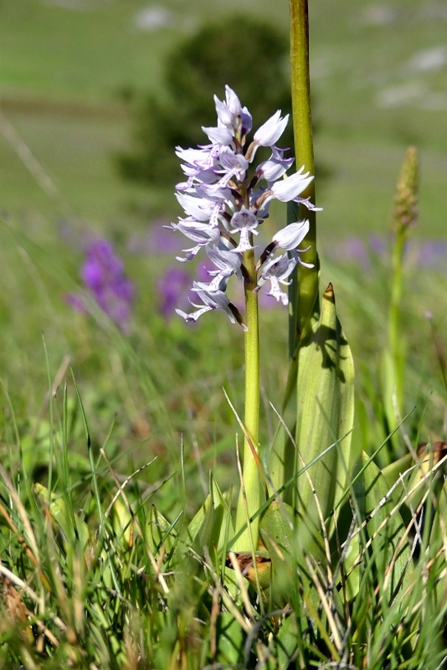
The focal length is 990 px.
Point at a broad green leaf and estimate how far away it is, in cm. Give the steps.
Position in the image: (323, 422)
Endpoints: (315, 555), (331, 284)
Size in pixels = sqrt((331 - 315)^2 + (555 - 284)^2) = 271 px
Real size: about 8.5 cm
Depth = focal length * real size / size in pixels = 990 * 8.5 / 271 = 31.1 cm
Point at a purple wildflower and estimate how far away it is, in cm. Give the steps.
Position in the image: (106, 283)
Endpoints: (92, 241), (123, 332)
Size in pixels = sqrt((123 - 92)^2 + (332 - 241)^2) = 96 px
Real size: about 7.0 cm
Depth = focal length * real size / size in pixels = 990 * 7.0 / 96 = 72.2 cm
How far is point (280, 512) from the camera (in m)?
0.30
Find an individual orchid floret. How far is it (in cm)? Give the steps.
Position in the image: (213, 305)
Endpoints: (176, 309), (239, 311)
Size in pixels = sqrt((239 - 176)^2 + (311 - 309)^2) = 63 px
Real size: about 2.0 cm
Depth = focal length * real size / size in pixels = 990 * 2.0 / 63 = 31.4 cm
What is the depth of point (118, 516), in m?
0.34
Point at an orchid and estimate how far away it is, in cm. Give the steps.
Position in the image: (238, 206)
Endpoints: (237, 95), (237, 320)
Size in pixels = 320 - 95 = 225 px
Real size: about 6.7 cm
Depth = focal length * real size / size in pixels = 990 * 6.7 / 225 = 29.5 cm
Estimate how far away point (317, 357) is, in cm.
30.4
